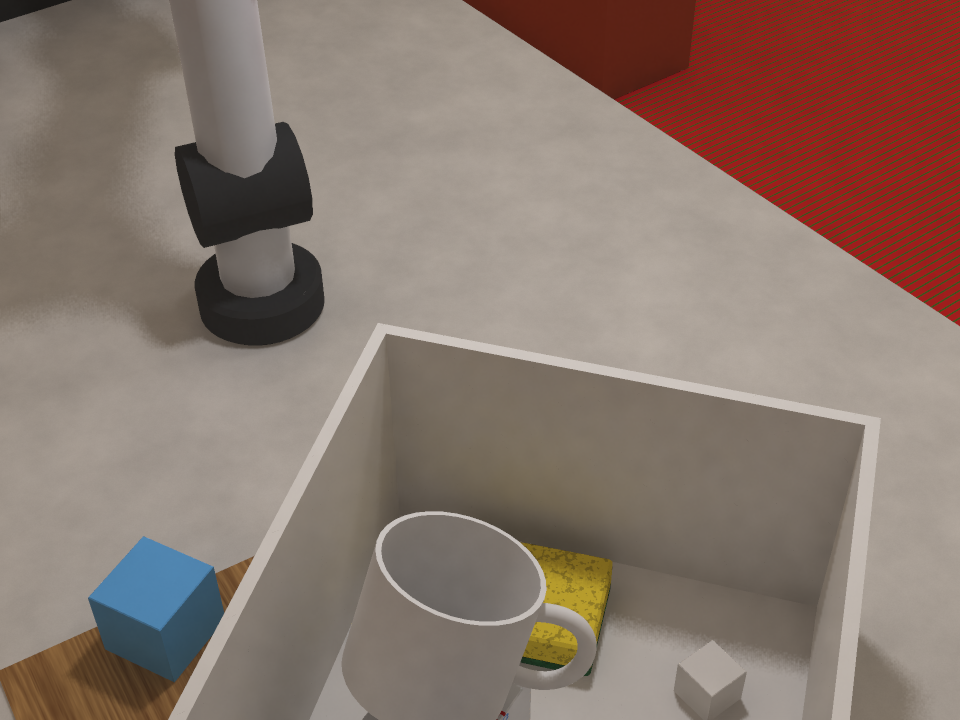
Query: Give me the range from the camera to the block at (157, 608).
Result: 80.3 cm
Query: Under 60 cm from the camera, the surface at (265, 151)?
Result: No
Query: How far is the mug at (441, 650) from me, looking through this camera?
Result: 65.4 cm
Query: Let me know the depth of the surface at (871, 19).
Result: 284.9 cm
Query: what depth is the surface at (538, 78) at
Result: 135.2 cm
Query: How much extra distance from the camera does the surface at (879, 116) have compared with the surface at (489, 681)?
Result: 189.9 cm
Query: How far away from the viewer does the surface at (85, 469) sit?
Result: 96.3 cm
